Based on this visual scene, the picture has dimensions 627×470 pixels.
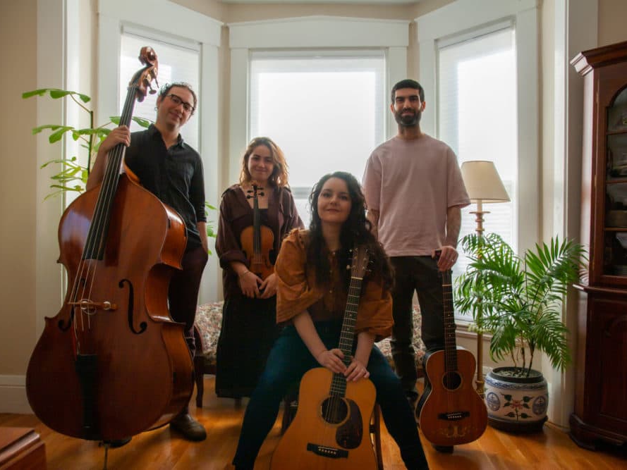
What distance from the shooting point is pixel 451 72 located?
3522mm

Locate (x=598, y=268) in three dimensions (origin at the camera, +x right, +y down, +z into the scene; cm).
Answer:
(129, 15, 231)

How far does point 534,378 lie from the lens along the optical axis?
97.3 inches

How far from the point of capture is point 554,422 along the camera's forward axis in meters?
2.56

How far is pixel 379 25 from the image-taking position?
3.69 m

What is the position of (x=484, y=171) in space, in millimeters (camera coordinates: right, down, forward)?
(967, -359, 2885)

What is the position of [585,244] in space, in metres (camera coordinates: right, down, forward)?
(1.29, 0.04, 2.41)

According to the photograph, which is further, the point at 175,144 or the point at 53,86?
the point at 53,86

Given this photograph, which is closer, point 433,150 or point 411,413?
point 411,413

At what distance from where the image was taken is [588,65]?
7.70 ft

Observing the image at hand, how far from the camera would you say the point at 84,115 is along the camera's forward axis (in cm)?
298

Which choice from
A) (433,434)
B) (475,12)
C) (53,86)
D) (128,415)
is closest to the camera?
(128,415)

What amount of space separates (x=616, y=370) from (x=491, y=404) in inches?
23.3

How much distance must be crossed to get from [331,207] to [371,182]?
59 centimetres

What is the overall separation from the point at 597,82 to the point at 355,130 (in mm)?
1760

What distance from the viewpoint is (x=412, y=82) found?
7.81 ft

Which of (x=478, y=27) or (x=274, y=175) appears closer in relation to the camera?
(x=274, y=175)

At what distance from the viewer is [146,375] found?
64.9 inches

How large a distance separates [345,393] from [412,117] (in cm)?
133

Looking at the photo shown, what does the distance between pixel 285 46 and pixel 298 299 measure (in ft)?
8.14

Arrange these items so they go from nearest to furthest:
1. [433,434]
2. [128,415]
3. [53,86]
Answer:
[128,415] → [433,434] → [53,86]

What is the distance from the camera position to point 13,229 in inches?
108

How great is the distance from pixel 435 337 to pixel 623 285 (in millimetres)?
852
